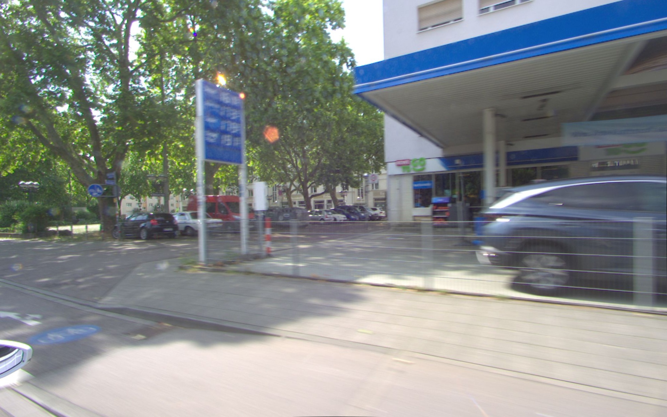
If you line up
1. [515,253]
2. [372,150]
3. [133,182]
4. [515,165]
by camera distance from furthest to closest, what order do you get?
1. [133,182]
2. [372,150]
3. [515,165]
4. [515,253]

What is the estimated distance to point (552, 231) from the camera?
479 centimetres

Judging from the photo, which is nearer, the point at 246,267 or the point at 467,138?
the point at 246,267

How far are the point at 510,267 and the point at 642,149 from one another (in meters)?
14.6

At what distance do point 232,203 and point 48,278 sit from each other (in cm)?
1579

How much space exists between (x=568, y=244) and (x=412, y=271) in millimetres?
2891

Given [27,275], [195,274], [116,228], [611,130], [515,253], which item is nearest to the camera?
[515,253]

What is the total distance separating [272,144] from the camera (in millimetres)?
33925

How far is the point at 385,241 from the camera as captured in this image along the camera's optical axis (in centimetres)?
1411

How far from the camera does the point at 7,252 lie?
13873 mm

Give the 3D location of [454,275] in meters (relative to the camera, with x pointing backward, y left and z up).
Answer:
(-6.56, -2.31, -1.11)

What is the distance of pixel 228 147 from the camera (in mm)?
8832

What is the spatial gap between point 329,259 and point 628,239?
6.34 metres

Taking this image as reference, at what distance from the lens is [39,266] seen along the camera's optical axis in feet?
32.6

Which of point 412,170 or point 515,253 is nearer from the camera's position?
point 515,253

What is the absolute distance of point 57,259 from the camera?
36.8 ft

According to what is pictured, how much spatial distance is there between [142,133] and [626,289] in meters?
22.6

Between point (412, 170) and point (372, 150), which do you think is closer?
point (412, 170)

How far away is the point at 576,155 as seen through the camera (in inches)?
622

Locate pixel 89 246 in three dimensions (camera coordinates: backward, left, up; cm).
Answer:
(-1486, 1066, -134)

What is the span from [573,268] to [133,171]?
2831 inches

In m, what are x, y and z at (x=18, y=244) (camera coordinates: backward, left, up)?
(-17.05, 15.75, -1.43)

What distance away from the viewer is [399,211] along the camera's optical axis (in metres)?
20.2
